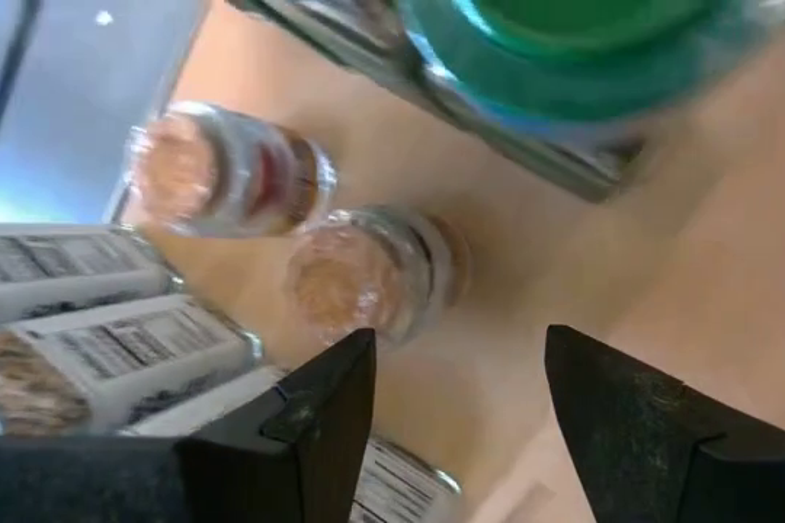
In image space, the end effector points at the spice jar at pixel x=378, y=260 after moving up.
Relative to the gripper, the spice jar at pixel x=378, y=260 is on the left.
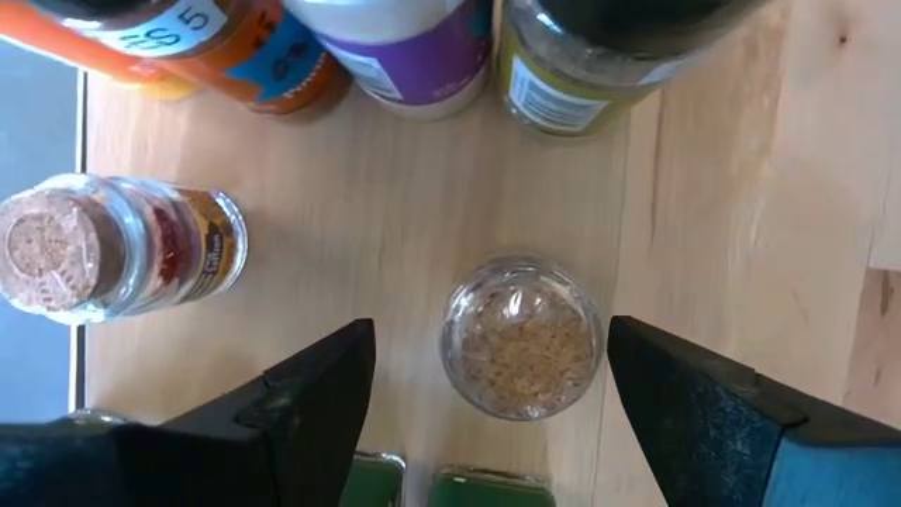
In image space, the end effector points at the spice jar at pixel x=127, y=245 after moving up.
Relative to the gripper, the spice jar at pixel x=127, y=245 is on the left.
